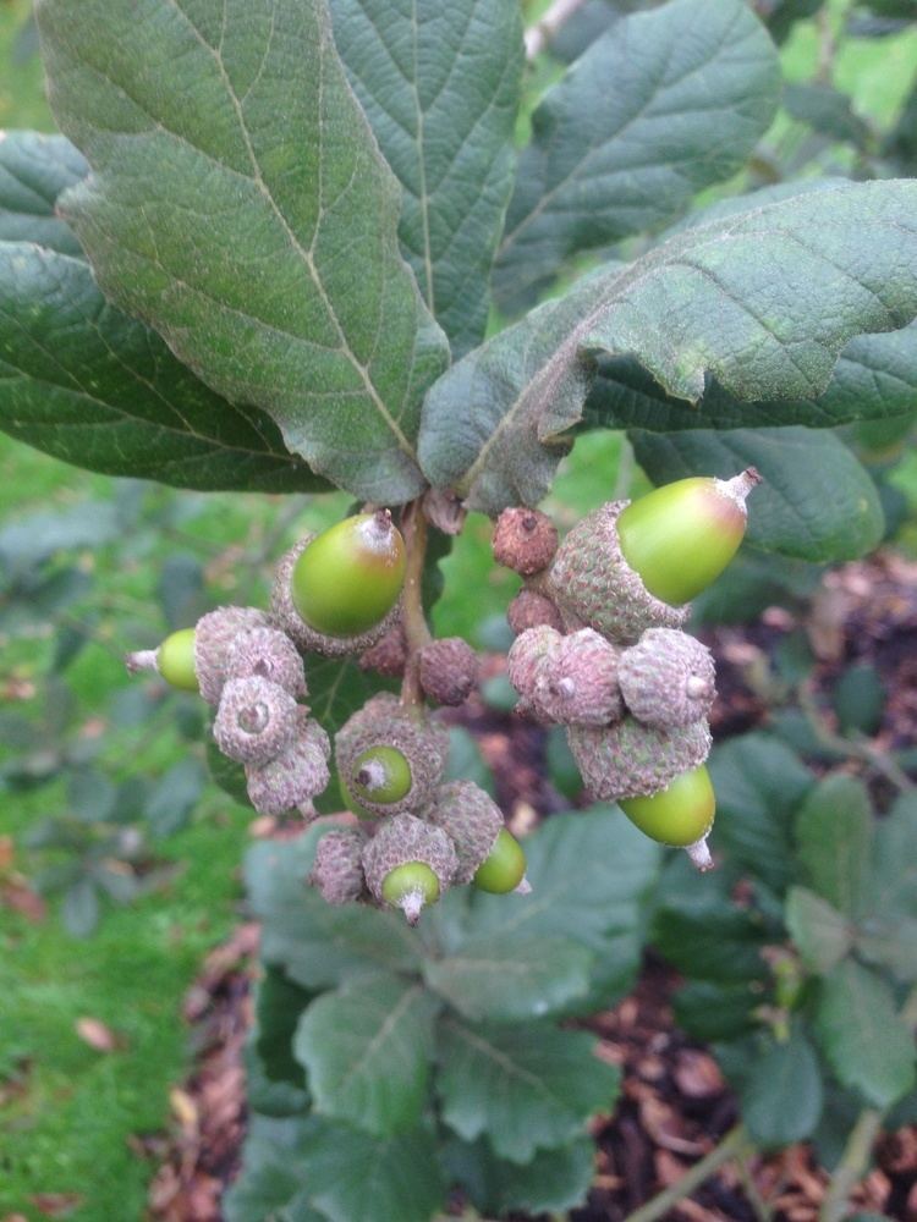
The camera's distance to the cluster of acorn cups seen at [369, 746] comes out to 22 centimeters.
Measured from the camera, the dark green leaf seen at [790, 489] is 26 centimeters away.
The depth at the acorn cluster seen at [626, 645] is 21 centimeters.
